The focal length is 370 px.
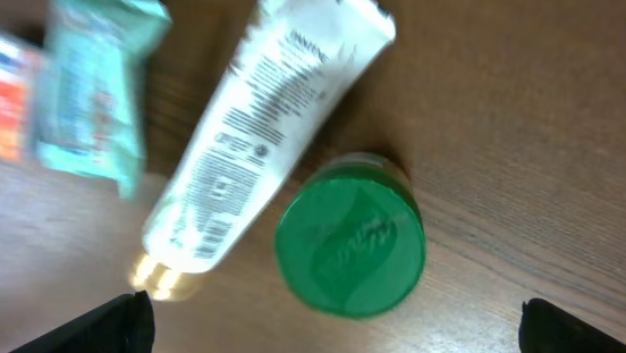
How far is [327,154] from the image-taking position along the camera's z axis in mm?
240

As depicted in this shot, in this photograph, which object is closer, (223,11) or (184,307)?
(223,11)

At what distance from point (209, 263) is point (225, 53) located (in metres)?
0.134

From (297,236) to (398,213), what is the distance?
0.148ft

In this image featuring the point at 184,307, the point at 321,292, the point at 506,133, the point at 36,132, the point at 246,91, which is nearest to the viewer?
the point at 321,292

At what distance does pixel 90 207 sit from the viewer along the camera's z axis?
277mm

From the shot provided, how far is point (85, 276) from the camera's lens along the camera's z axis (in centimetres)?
28.9

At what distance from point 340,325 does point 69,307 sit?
0.218 m

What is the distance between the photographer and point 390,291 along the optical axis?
16.0 cm

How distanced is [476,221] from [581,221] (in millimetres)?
62

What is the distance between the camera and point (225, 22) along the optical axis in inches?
9.29

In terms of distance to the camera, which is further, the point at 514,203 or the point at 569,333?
the point at 514,203

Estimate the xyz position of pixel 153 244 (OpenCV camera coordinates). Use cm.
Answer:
(-9.3, 4.0, 21.8)

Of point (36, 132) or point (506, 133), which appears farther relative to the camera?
point (36, 132)

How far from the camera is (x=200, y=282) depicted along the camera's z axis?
27.2 cm

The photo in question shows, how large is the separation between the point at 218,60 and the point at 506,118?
0.603 feet

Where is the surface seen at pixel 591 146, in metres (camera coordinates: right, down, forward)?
(0.166, -0.018, 0.212)

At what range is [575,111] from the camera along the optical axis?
0.689 ft

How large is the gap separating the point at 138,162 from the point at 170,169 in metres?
0.028

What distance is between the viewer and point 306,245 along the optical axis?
0.163 metres

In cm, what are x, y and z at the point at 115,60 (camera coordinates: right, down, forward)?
(-11.3, -6.6, 21.4)

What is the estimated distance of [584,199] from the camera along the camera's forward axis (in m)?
0.217

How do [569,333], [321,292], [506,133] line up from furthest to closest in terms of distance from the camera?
[506,133] → [321,292] → [569,333]
